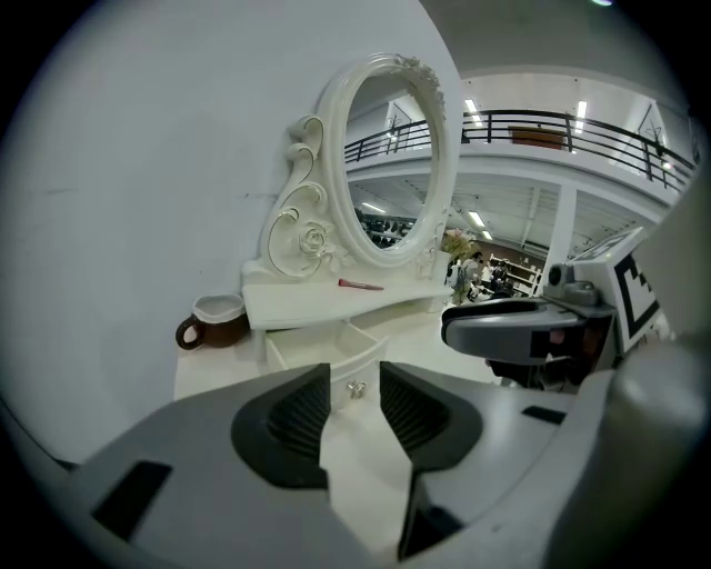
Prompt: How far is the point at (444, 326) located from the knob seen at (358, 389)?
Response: 13.0 cm

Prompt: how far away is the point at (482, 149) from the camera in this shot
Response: 176.4 cm

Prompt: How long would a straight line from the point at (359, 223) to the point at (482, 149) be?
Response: 304.2 cm

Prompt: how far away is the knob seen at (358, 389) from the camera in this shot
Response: 18.0 cm

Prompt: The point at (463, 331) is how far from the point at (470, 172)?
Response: 326.5 cm

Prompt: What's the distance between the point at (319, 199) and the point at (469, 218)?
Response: 484.5 cm

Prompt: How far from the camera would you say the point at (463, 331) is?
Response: 10.3 cm

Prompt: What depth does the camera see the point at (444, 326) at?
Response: 11.6 cm

